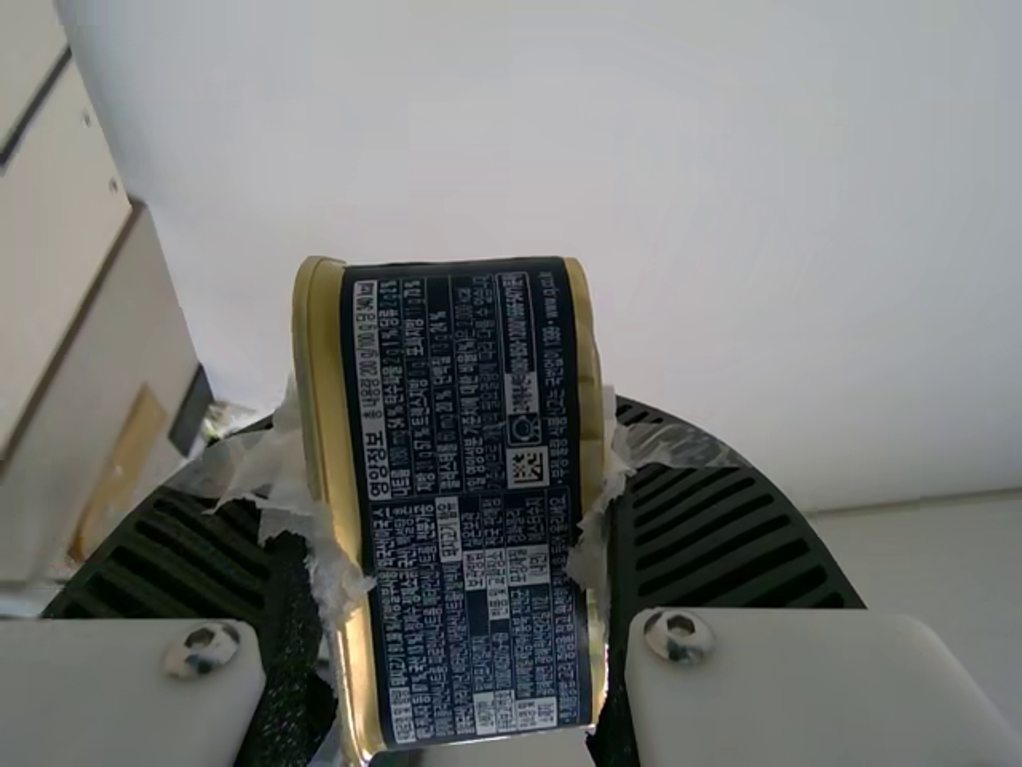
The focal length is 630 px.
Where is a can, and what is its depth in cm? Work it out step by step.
Location: (449, 376)
Endpoints: (331, 511), (601, 477)
Apparent span = √((601 − 331)² + (511 − 477)²) = 272 px
Physical span ≈ 4.3 cm
Depth = focal length × physical span / apparent span = 630 × 4.3 / 272 = 10.0 cm
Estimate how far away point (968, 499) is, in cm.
132.4
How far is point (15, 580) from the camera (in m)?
0.920
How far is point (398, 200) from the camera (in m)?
0.795
